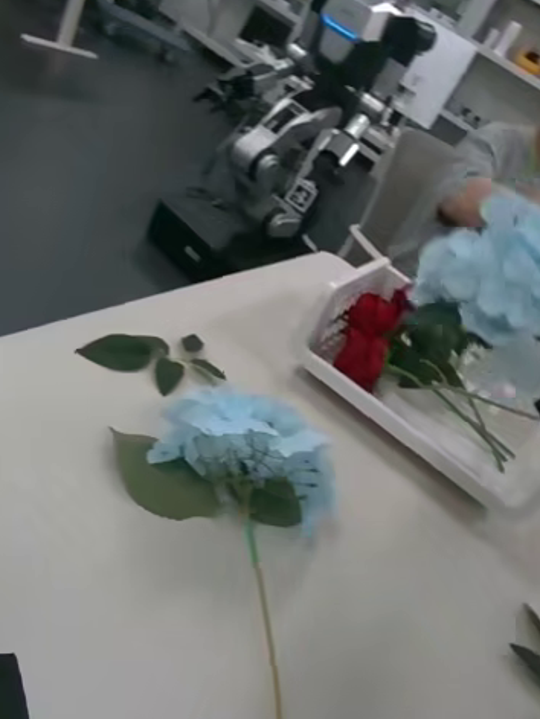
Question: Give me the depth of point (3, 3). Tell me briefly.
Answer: The distance between the lens and point (3, 3) is 441.8 cm.

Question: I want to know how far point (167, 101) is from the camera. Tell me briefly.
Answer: The estimated depth of point (167, 101) from the camera is 446.2 cm.

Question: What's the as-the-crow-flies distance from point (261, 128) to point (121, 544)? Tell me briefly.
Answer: The real-world distance between point (261, 128) and point (121, 544) is approximately 212.4 cm.

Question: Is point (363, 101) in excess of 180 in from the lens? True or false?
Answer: false

